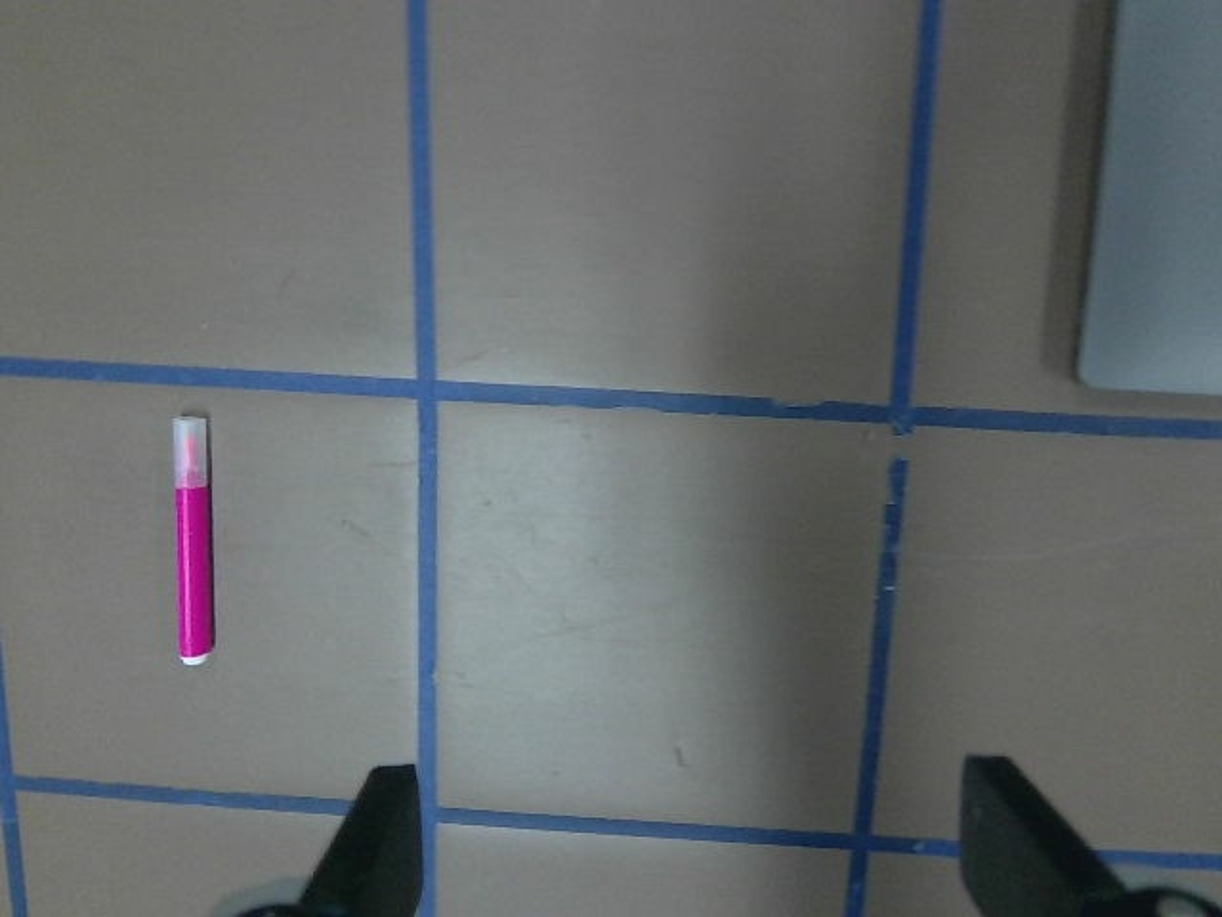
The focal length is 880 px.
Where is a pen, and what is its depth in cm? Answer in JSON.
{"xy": [193, 495], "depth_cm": 41.0}
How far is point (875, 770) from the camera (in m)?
0.431
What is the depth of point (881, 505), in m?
0.403
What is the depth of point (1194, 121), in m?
0.365
